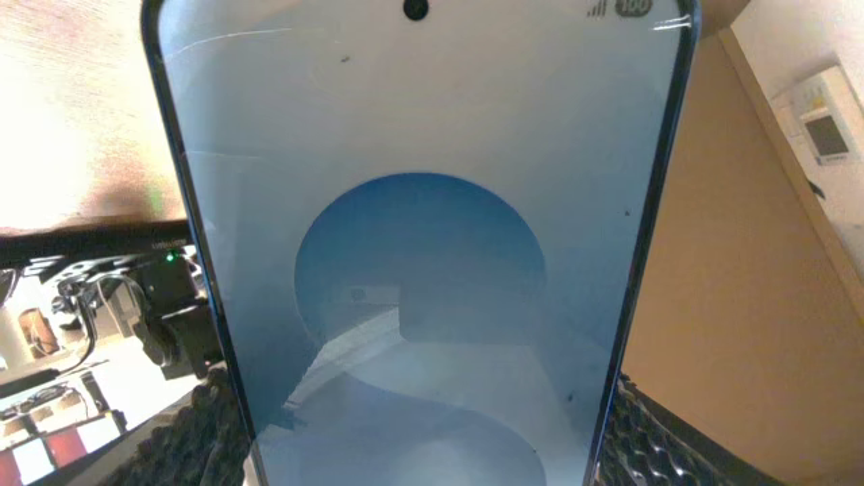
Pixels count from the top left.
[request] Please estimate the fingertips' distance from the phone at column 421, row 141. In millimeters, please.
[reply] 56 millimeters away.
